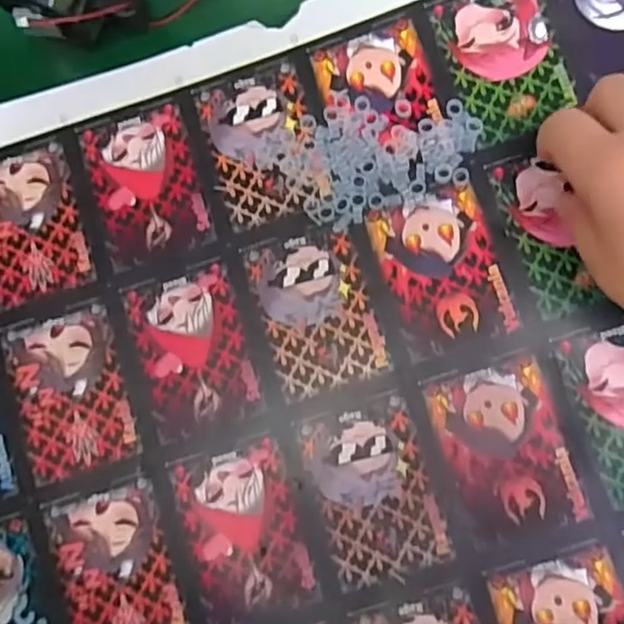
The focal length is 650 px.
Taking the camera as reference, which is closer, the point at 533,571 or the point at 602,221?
the point at 602,221

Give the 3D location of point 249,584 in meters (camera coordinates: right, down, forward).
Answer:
(-0.030, 0.130, 0.333)

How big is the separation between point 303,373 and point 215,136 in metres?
0.134

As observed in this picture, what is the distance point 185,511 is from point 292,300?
0.117 m

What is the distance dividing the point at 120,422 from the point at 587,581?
0.777 ft

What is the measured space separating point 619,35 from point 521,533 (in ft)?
0.823

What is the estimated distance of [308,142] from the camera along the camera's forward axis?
0.333 meters

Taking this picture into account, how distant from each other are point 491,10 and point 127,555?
13.08 inches

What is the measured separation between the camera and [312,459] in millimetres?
332

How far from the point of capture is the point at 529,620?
0.310 m

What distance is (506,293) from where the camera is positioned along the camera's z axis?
31.7cm

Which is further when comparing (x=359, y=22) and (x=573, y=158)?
(x=359, y=22)

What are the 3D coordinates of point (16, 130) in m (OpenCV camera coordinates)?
(-0.162, -0.101, 0.355)

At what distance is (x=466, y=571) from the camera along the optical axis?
0.319 metres

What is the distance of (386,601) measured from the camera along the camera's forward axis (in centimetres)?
32.4

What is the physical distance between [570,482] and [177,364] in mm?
201

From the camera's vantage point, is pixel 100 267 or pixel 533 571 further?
pixel 100 267

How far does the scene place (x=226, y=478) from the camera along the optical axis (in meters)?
0.337

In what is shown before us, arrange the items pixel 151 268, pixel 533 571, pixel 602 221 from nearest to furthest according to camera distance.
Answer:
1. pixel 602 221
2. pixel 533 571
3. pixel 151 268

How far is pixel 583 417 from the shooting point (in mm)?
310

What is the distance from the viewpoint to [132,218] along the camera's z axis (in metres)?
0.346

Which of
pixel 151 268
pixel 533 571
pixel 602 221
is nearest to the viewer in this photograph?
pixel 602 221

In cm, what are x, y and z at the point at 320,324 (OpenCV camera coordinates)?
(0.5, 0.5, 33.2)
